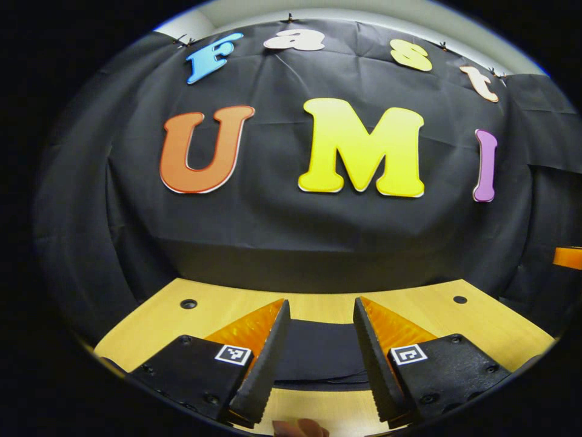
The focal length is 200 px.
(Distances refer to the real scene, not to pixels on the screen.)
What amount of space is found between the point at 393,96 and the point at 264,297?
0.79 m

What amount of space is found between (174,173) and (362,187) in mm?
542

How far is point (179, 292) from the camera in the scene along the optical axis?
20.41 inches

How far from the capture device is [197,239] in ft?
1.72

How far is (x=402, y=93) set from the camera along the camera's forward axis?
0.41 m

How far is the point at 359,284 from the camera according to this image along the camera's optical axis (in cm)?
52.7

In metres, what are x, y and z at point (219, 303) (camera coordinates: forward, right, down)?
(0.487, -0.217, 0.270)

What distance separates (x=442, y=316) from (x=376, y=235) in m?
0.33

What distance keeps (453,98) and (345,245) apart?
26.95 inches

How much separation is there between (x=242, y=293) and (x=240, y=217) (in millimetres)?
267

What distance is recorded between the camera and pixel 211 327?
0.37m

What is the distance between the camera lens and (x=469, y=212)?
1.431ft

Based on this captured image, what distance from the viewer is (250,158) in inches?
18.71

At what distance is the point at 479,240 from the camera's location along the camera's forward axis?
45.2 centimetres

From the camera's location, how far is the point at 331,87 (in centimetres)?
42.6

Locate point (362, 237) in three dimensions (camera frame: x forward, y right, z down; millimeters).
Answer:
(487, 190, 58)

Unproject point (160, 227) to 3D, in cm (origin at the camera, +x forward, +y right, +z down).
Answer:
(52.6, -42.9, 3.1)

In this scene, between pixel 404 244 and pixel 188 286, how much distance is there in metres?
0.70
